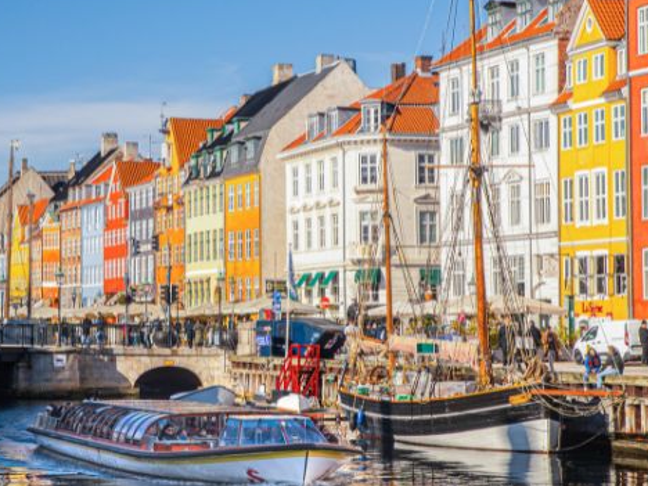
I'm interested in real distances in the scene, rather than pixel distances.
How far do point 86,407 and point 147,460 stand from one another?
26.2 feet

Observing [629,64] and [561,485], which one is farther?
[629,64]

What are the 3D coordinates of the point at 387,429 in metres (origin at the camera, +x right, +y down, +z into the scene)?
(1.87, 5.56, 51.25)

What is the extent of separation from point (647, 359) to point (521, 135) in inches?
884

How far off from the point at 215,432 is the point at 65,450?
814 cm

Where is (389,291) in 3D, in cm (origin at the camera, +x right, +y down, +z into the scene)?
(236, 174, 6196)

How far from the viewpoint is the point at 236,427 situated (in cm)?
3959

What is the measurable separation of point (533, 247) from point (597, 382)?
2906 cm

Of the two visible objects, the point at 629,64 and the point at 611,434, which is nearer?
the point at 611,434

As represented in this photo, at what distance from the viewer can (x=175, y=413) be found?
1681 inches

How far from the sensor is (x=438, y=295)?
261 feet

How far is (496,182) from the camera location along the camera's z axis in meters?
78.3

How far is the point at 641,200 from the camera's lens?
66554mm

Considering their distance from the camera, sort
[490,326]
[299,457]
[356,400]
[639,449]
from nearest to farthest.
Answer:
[299,457] < [639,449] < [356,400] < [490,326]

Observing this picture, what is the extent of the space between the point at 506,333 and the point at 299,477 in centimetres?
1727

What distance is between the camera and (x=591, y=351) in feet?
157

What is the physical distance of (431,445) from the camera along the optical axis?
48891 mm

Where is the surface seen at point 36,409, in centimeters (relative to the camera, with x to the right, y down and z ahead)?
(-1213, 701, 7254)

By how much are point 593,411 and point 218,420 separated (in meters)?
10.2

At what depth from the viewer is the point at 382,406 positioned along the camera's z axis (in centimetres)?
5173

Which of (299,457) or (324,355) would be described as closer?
(299,457)

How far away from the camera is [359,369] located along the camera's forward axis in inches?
2343

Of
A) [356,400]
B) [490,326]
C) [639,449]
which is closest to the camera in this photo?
[639,449]
